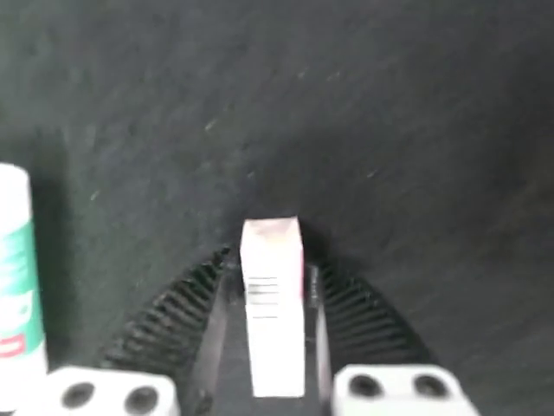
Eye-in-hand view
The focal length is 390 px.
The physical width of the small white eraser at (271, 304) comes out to seventeen millimetres.
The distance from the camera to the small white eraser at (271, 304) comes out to one hundred eighteen millimetres.
